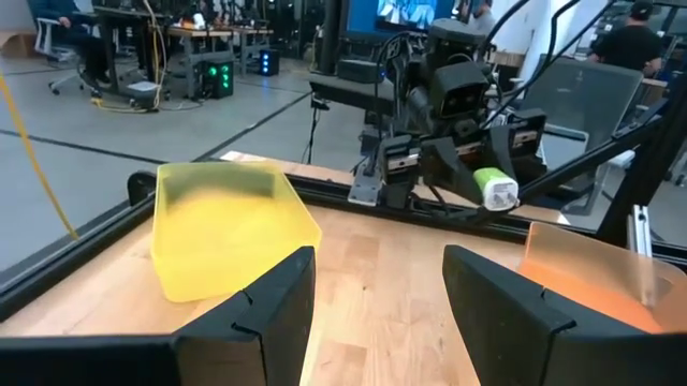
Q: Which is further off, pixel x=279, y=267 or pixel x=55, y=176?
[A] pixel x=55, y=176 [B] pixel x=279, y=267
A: A
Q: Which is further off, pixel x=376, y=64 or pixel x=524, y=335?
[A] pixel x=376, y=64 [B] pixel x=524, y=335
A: A
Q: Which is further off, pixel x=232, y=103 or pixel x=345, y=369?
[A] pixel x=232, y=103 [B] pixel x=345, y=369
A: A
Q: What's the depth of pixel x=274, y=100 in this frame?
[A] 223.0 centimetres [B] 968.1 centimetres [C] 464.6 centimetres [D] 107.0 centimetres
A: C
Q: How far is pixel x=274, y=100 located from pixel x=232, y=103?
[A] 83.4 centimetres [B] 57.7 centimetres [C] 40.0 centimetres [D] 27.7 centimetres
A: B
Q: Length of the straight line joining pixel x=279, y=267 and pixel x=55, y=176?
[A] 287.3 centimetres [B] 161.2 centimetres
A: A
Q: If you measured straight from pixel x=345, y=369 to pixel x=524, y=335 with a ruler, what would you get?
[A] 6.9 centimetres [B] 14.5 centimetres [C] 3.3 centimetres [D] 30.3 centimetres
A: D
